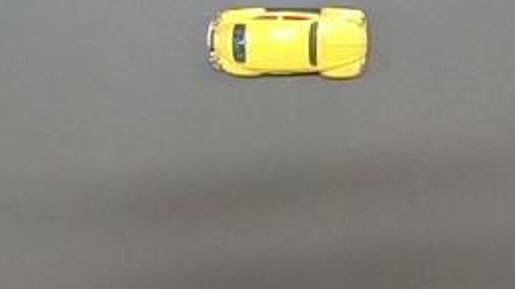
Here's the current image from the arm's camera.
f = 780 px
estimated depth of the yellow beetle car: 51.5 cm.
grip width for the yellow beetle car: 4.3 cm.
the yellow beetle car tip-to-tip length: 10.9 cm.
